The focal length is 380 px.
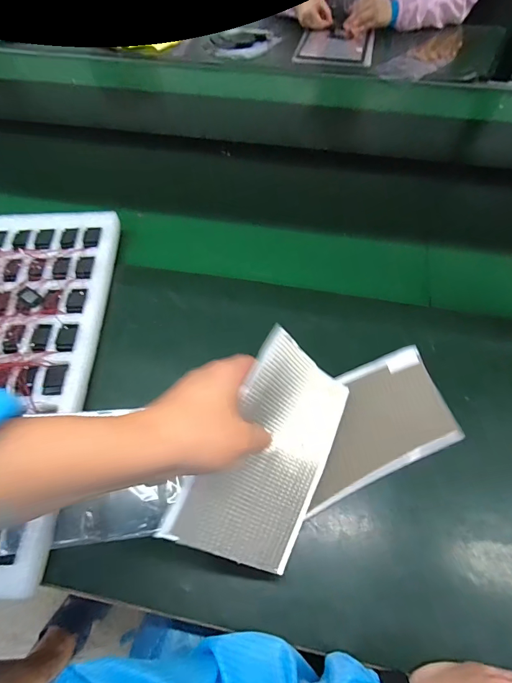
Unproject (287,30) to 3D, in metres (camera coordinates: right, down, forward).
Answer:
(0.085, -0.841, 1.018)

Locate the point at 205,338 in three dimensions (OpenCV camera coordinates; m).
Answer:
(-0.064, -0.004, 0.486)

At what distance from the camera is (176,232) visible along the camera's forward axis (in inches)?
26.56

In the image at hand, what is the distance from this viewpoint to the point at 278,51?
95.5 cm

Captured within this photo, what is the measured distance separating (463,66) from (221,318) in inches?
52.05

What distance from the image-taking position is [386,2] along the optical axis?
0.959m

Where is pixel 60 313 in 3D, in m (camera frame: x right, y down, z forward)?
(-0.252, -0.036, 0.486)

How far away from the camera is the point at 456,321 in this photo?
19.17 inches

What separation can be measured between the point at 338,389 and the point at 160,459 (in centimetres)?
19.5

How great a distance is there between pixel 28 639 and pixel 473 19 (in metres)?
2.258

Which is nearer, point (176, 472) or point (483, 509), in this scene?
point (176, 472)

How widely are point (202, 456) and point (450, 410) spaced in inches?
12.33

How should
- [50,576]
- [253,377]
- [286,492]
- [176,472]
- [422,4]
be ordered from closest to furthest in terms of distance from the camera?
[176,472] < [253,377] < [286,492] < [50,576] < [422,4]

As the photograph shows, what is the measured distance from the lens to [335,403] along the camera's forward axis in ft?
1.195

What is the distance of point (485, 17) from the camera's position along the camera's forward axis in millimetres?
1256

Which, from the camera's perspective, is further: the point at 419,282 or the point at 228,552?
the point at 419,282

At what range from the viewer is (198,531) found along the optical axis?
28.6 centimetres

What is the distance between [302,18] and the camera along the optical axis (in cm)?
97.7

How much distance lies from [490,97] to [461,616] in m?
0.970

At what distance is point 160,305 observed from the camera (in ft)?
1.639

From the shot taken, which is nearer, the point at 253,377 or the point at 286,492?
the point at 253,377

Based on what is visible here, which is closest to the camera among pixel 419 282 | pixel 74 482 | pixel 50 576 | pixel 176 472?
pixel 74 482

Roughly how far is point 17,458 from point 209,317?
31.5cm
